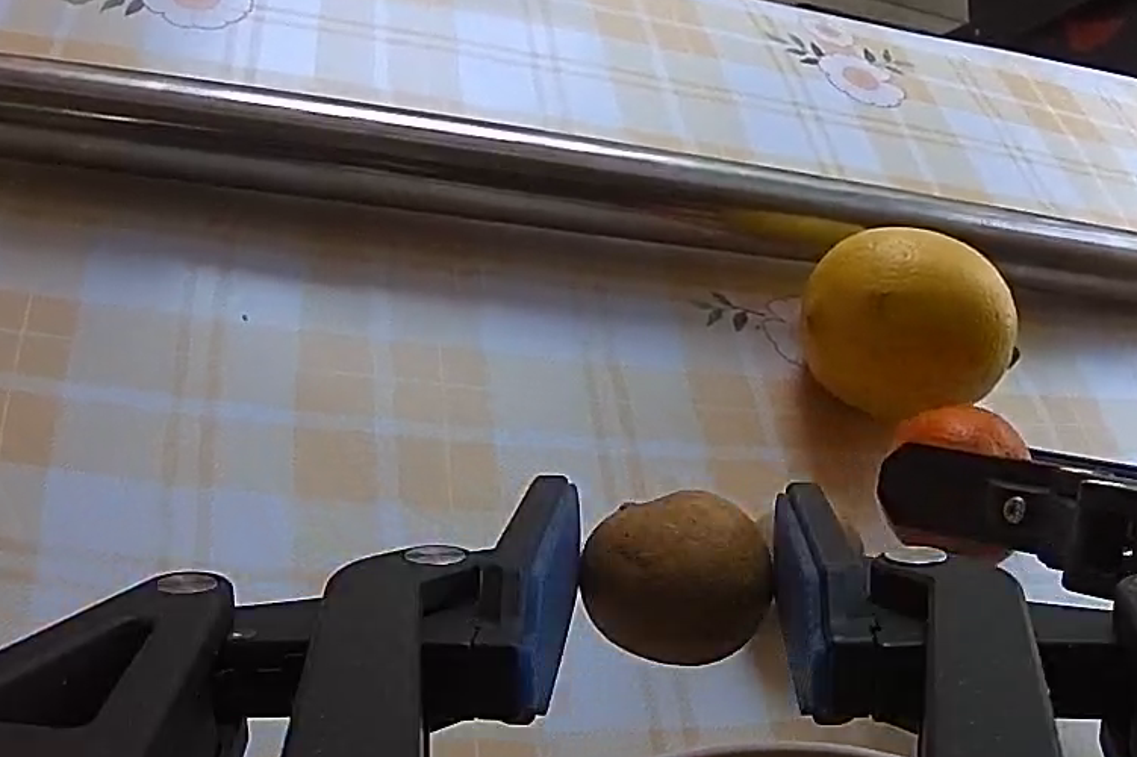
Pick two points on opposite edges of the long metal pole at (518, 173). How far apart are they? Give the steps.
Real size ≈ 2.6 cm
Edges: (512, 223), (525, 130)
Size in the image = sqrt((525 - 512)^2 + (223 - 130)^2) = 94 px
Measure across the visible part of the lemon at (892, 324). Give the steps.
Real size ≈ 6.1 cm
Edges: (801, 324), (1016, 324)
Size in the image = 1016 - 801 = 215 px
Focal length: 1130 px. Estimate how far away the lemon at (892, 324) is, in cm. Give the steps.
Distance = focal length * real size / size in the image = 1130 * 6.1 / 215 = 32.1 cm
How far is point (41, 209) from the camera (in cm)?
26.3
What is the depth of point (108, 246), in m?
0.264
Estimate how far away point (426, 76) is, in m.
0.363
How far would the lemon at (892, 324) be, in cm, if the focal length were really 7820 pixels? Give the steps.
Distance = focal length * real size / size in the image = 7820 * 6.1 / 215 = 221.9 cm
